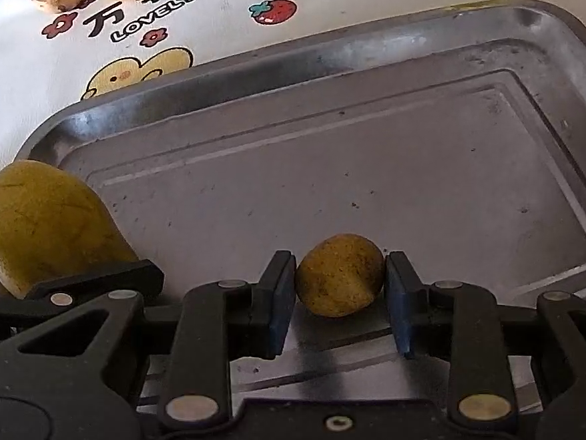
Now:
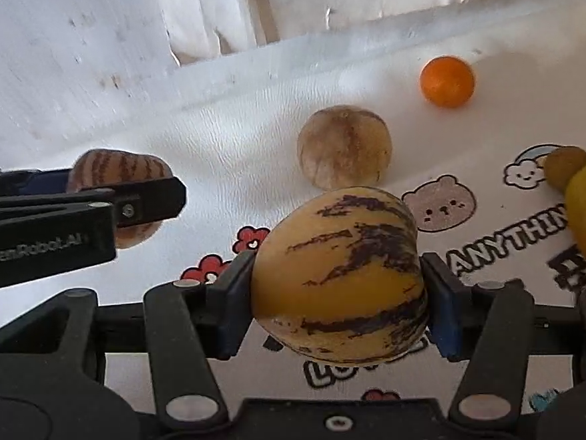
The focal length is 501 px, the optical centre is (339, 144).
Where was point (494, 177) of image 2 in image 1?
out of view
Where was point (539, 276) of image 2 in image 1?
out of view
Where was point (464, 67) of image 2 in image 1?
out of view
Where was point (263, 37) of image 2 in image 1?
out of view
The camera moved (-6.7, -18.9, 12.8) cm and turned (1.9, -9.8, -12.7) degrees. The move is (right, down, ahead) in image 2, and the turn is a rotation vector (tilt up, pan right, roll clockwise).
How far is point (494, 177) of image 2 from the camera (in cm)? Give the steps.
Same point in image 1: out of view, so can't triangulate
Depth ≈ 26.8 cm
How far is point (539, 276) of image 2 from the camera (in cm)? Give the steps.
Same point in image 1: out of view, so can't triangulate
Depth ≈ 22.3 cm
